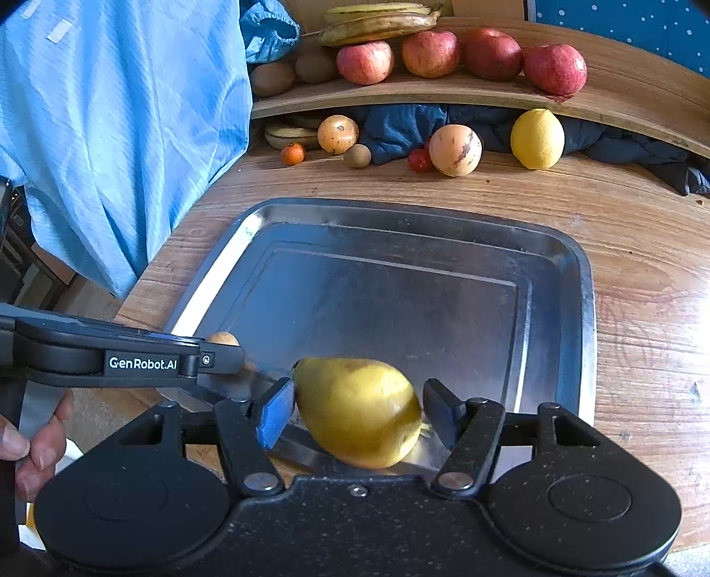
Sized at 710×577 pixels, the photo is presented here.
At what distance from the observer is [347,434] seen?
11.9 centimetres

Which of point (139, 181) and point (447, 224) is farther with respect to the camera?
point (139, 181)

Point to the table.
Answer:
[644, 221]

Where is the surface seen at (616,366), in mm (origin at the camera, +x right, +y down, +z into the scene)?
(162, 38, 161)

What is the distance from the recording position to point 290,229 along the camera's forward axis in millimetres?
290

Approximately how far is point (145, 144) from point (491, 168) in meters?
0.36

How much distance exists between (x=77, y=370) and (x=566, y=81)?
0.42m

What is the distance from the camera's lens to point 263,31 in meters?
0.30

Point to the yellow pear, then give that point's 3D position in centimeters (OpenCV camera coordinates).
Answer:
(359, 410), at (0.0, 3.8, 11.8)

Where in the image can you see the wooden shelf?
(621, 88)

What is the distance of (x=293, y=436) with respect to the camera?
0.583 feet

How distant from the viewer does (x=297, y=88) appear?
1.178 feet

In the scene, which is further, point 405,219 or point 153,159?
point 153,159

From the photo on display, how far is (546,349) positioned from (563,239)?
0.284 ft

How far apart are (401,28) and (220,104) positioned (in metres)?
0.22

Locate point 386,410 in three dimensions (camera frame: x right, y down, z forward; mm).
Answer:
(10, 39, 119)

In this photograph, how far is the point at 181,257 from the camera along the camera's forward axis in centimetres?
30.8

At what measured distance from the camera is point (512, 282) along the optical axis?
0.694 feet

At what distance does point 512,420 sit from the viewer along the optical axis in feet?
0.29

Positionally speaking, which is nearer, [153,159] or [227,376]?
[227,376]
